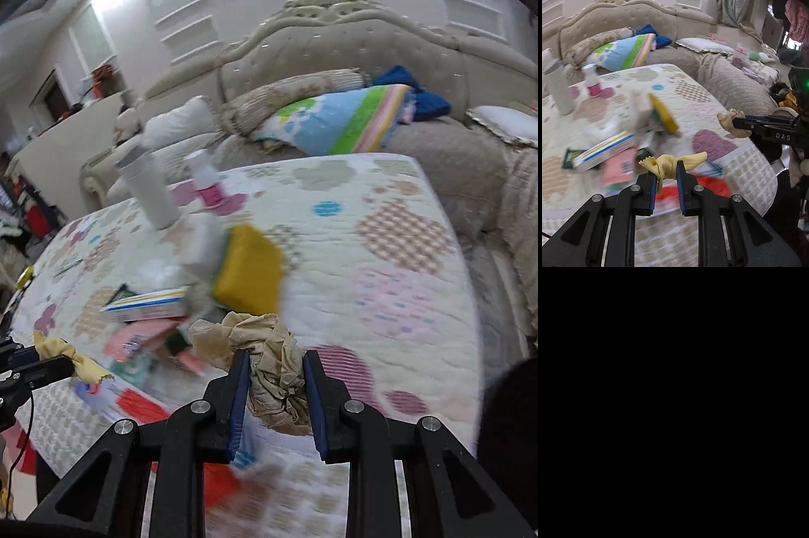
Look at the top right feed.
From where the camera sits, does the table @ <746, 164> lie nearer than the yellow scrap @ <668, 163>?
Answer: no
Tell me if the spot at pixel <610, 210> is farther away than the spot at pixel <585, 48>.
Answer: no
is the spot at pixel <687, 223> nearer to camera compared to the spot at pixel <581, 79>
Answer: yes
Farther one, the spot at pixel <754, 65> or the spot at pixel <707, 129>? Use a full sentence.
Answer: Between the spot at pixel <707, 129> and the spot at pixel <754, 65>, the one that lies farther from the camera is the spot at pixel <754, 65>.
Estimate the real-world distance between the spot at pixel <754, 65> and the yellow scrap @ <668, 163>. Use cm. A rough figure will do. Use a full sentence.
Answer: Going straight from the spot at pixel <754, 65> to the yellow scrap @ <668, 163> covers 139 cm.
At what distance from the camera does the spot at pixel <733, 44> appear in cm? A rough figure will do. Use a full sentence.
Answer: The spot at pixel <733, 44> appears at a camera distance of 131 cm.
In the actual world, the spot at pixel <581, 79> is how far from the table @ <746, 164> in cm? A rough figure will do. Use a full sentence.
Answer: In the real scene, the spot at pixel <581, 79> and the table @ <746, 164> are separated by 110 cm, point to point.
